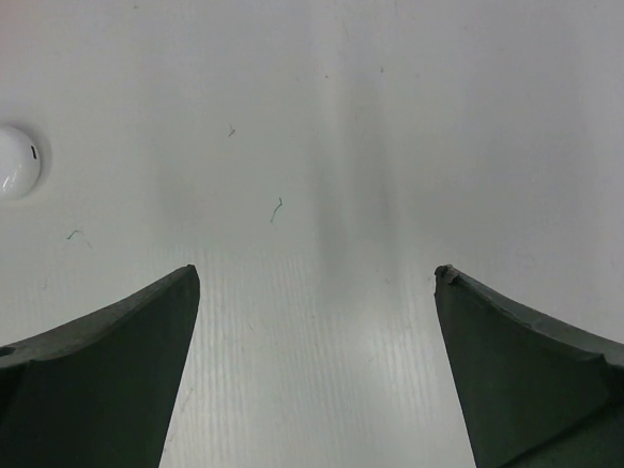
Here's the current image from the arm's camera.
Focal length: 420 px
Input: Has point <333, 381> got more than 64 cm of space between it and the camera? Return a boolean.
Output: false
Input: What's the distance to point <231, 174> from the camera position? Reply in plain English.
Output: Roughly 27.1 cm from the viewpoint.
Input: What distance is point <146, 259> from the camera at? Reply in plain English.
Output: Maybe 27.3 cm.
